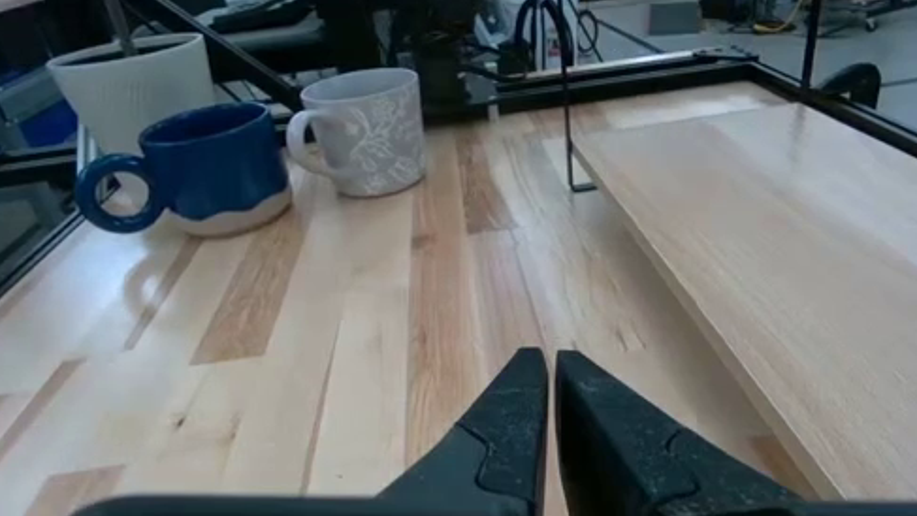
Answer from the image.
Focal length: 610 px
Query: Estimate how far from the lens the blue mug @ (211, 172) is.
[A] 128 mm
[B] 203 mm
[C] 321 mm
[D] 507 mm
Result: [D] 507 mm
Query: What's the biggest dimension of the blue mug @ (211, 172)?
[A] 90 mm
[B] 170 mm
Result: [B] 170 mm
